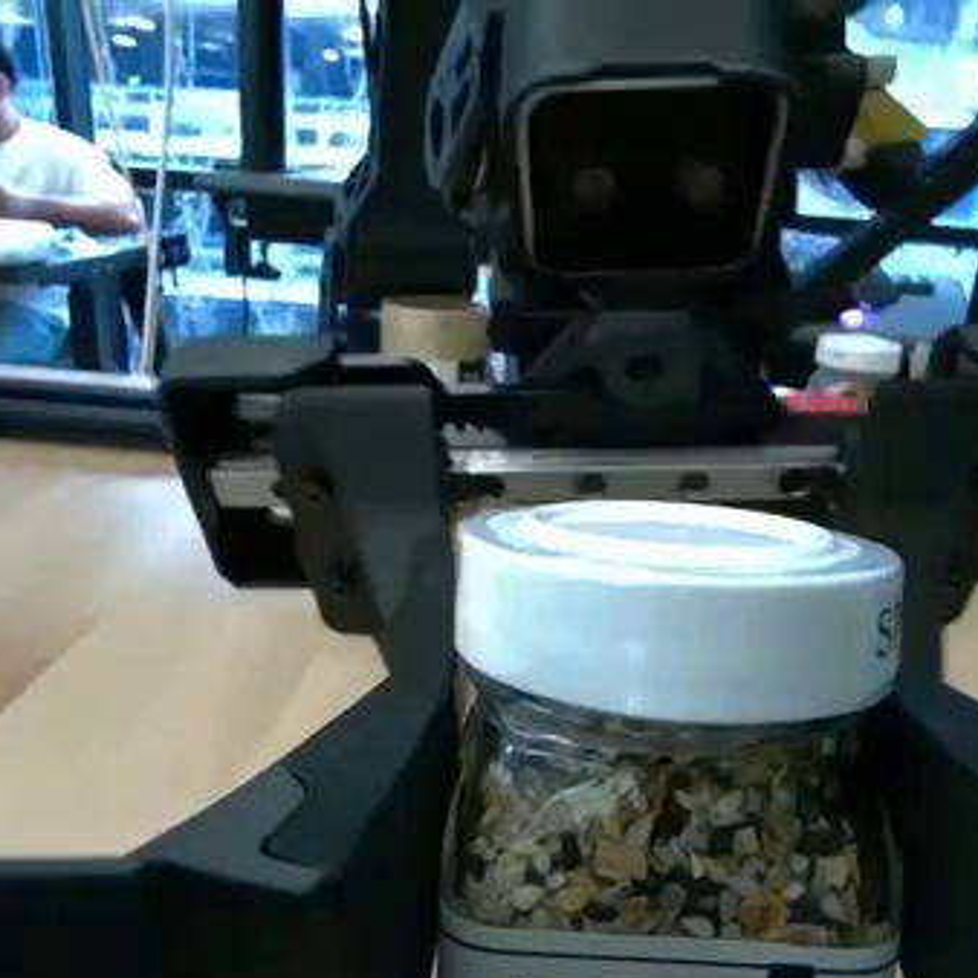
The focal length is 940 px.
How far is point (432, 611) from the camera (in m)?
0.144
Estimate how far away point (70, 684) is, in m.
0.339
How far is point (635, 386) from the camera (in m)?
0.178
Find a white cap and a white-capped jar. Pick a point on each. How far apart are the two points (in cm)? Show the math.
White cap: at (684, 611), depth ≈ 7.4 cm
White-capped jar: at (678, 863), depth ≈ 7.6 cm
Gap across the image ≈ 2.1 cm
Depth gap = 7.6 - 7.4 = 0.2 cm
Total distance = sqrt(gap across the image^2 + depth gap^2) = sqrt(2.1^2 + 0.2^2) = 2.1 cm
